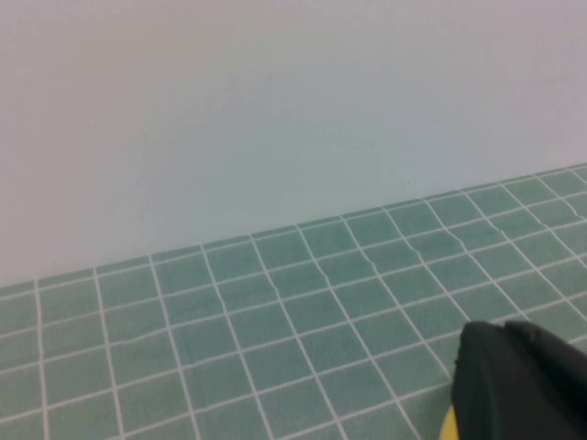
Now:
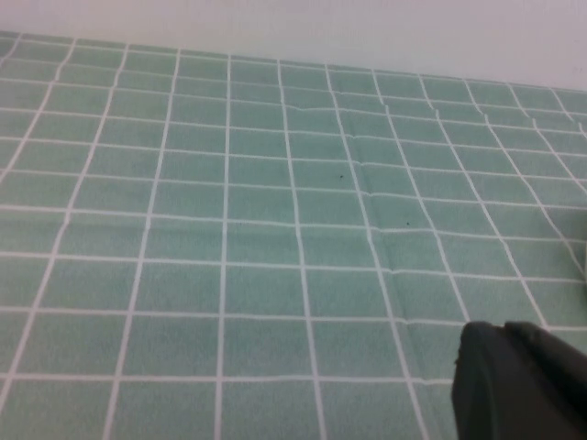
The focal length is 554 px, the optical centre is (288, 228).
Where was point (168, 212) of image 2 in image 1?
out of view
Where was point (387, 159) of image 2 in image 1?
[234, 391]
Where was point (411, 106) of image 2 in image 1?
[249, 289]
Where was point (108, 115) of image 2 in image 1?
out of view
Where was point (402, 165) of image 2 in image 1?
[251, 394]
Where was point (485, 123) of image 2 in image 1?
[327, 287]
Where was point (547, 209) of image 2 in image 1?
[405, 406]
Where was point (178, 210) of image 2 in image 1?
out of view
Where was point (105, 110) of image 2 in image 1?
out of view
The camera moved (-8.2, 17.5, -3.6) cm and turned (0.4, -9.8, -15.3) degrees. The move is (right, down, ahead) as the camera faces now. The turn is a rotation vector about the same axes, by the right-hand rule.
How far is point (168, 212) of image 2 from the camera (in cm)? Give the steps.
Match in image 1: out of view, so can't triangulate
Estimated depth ≈ 36.9 cm
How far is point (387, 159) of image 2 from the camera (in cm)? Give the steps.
Match in image 1: (234, 391)
Lens distortion: small
Without the rotation = (234, 391) rotated by (-0.4, 9.8, 15.3) degrees = (286, 386)
Disparity in y = 386 − 159 = 227 px
Pixels from centre = 386 − 228 = 158 px
Depth = (focal length × move down − pixels from centre × move ahead) / disparity = (554 × 17.5 − 158 × (-3.6)) / 227 = (9695 − (-568.8)) / 227 = 10263.8 / 227 = 45.2 cm
